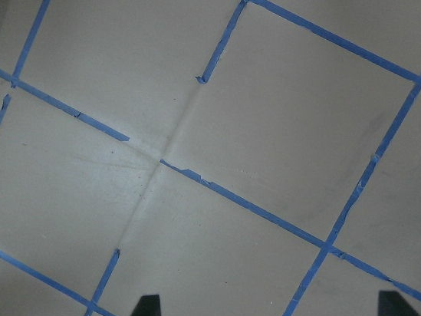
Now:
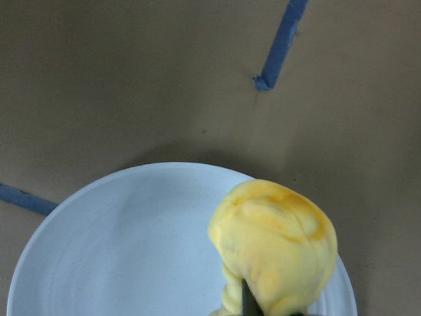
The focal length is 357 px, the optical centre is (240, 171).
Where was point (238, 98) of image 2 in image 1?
[191, 86]
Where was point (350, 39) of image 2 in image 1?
[244, 64]
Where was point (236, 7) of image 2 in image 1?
[194, 45]
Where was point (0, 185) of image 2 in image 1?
[82, 115]
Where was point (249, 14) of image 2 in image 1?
[200, 49]
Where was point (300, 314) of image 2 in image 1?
on the gripper
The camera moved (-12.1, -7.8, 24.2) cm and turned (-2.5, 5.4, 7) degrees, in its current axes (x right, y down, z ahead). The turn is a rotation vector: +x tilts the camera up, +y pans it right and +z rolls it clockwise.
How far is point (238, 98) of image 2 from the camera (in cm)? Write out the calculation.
Same point in image 1: (191, 86)
Lens distortion: small
With the camera's turn undone = (191, 86) rotated by (2.5, -5.4, -7) degrees = (144, 77)
Parallax in x = 144 - 238 = -94 px
Pixels from centre = 144 - 240 = -96 px
Depth = (focal length * move right - pixels from centre * move ahead) / parallax = (357 * (-12.1) - (-96) * 24.2) / (-94) = (-4319.7 - (-2323.2)) / (-94) = -1996.5 / (-94) = 21.2 cm
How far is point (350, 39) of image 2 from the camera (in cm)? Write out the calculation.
Same point in image 1: (244, 64)
Lens distortion: small
With the camera's turn undone = (244, 64) rotated by (2.5, -5.4, -7) degrees = (196, 49)
Parallax in x = 196 - 350 = -154 px
Pixels from centre = 196 - 240 = -44 px
Depth = (focal length * move right - pixels from centre * move ahead) / parallax = (357 * (-12.1) - (-44) * 24.2) / (-154) = (-4319.7 - (-1064.8)) / (-154) = -3254.9 / (-154) = 21.1 cm
